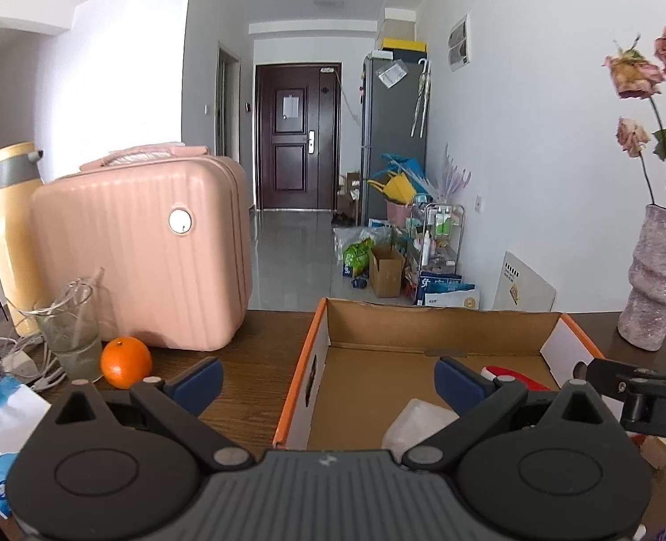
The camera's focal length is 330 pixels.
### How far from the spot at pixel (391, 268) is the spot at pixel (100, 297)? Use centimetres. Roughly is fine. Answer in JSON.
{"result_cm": 192}

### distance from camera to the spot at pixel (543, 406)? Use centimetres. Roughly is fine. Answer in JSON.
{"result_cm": 8}

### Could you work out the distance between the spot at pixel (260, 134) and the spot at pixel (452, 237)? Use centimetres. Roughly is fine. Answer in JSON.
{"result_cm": 337}

